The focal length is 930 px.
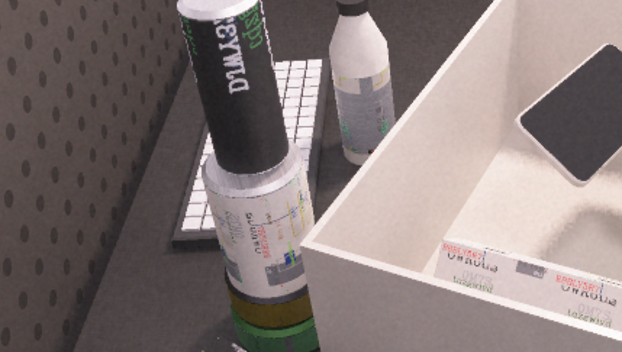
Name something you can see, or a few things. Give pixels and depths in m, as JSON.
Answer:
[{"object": "can", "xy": [235, 74], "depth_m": 0.614}]

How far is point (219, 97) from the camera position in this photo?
0.627 meters

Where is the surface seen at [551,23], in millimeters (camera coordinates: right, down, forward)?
(232, -147, 879)

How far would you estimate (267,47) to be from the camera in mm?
624

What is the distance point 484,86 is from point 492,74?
0.018m

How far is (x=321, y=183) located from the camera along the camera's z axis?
3.089ft

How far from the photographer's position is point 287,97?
3.414ft

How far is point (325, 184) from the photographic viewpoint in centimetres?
93.9

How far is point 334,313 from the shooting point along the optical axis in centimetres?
65.3

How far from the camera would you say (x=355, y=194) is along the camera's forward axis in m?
0.668

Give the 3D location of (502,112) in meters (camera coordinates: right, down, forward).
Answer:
(0.191, -0.064, 0.918)

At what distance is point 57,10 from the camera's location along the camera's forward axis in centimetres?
102.6
